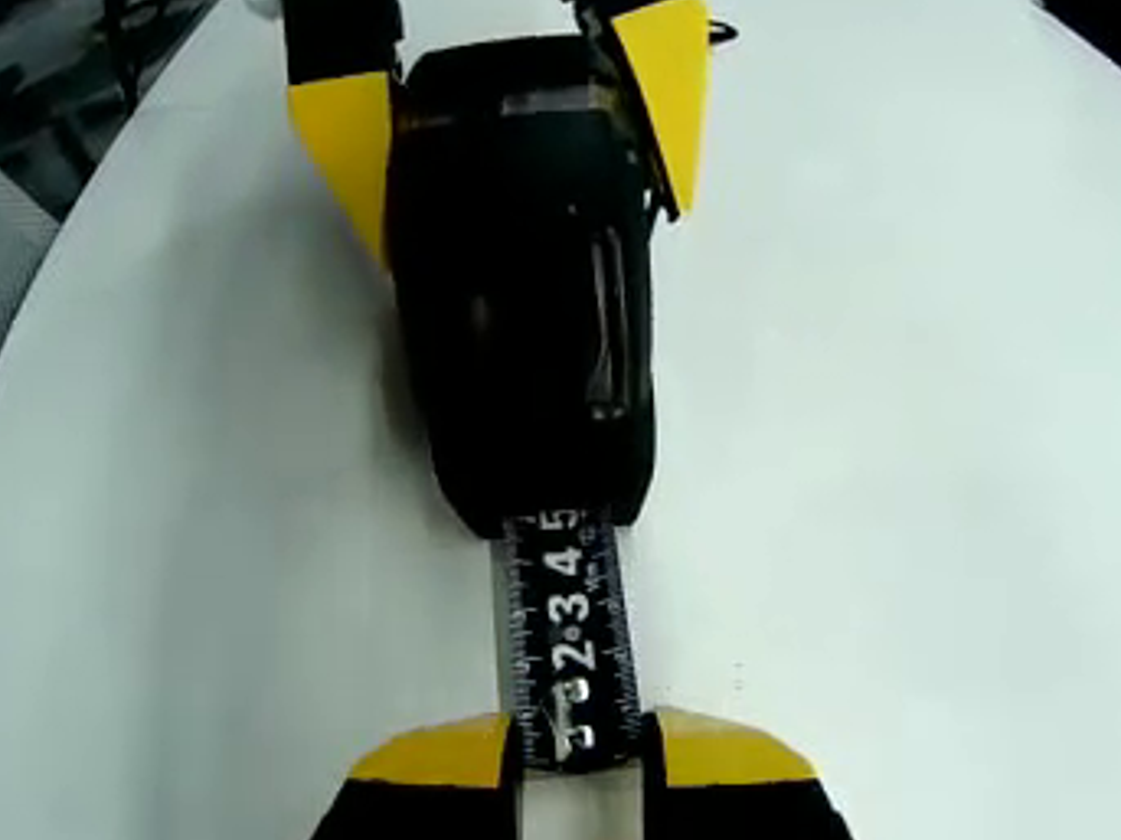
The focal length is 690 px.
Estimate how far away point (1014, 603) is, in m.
0.129
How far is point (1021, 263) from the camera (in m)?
0.191
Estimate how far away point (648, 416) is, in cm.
13.1
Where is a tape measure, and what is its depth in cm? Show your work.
Location: (570, 625)
Edge pixels: (507, 649), (630, 633)
Span in the image = √((630 - 507)² + (649 - 633)²) = 124 px
Physical span ≈ 2.4 cm
Distance from the camera = focal length × physical span / span in the image = 690 × 2.4 / 124 = 13.4 cm
